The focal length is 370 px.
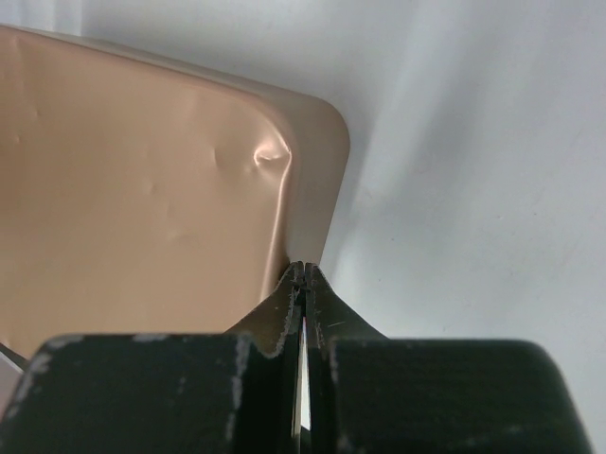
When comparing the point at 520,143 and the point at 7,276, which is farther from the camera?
the point at 7,276

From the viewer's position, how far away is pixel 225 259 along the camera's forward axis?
0.136 metres

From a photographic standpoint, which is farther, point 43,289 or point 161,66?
point 43,289

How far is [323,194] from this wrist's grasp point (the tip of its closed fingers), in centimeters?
3.2

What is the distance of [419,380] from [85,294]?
0.592 ft

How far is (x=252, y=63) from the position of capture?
174 mm

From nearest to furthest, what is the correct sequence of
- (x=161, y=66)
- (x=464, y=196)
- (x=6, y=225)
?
1. (x=161, y=66)
2. (x=464, y=196)
3. (x=6, y=225)

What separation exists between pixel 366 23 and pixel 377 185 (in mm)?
67

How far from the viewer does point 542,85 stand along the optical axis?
130 mm

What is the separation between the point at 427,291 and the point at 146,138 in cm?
13.4

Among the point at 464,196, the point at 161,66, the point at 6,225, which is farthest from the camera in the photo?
the point at 6,225

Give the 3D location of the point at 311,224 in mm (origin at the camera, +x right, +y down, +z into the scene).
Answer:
(2, -2, 149)

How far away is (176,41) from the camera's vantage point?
0.188 metres

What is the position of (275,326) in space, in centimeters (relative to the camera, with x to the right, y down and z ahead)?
(-0.7, 2.3, 8.6)

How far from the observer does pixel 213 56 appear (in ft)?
0.595

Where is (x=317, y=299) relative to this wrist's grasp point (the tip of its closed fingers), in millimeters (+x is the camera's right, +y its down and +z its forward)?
(4, 3, -46)

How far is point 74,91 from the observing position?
138 millimetres

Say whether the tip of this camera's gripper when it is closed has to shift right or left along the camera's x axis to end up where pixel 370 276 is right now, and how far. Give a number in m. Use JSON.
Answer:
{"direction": "right", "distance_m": 0.032}

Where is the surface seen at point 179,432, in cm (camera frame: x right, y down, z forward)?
(-1.0, 1.6, 3.0)

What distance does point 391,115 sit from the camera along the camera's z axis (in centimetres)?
15.5

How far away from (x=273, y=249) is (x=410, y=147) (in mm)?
74

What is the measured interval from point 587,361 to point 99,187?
210 mm

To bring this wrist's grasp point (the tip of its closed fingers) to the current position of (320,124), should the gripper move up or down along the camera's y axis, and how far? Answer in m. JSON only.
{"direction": "up", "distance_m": 0.056}

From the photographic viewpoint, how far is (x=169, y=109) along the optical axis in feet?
0.410

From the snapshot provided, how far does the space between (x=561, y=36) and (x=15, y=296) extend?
0.275 metres

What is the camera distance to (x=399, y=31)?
0.144 meters

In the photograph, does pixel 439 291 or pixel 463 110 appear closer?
pixel 463 110
